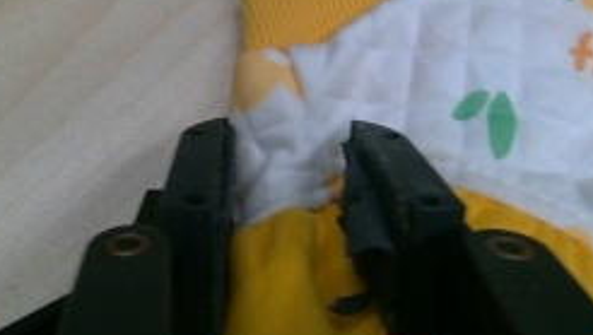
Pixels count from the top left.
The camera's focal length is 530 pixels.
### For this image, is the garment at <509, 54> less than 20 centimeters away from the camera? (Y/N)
Y

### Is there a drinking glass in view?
No, there is no drinking glass in view.

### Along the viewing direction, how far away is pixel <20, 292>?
10.0 centimeters

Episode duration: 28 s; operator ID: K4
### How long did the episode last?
The episode lasted 28 s.

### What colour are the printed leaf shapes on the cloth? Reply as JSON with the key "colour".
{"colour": "green"}

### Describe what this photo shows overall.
A black two-fingered gripper is positioned over a piece of quilted white and yellow cloth with a printed pattern. The cloth lies on a pale surface, which can be seen on the left.

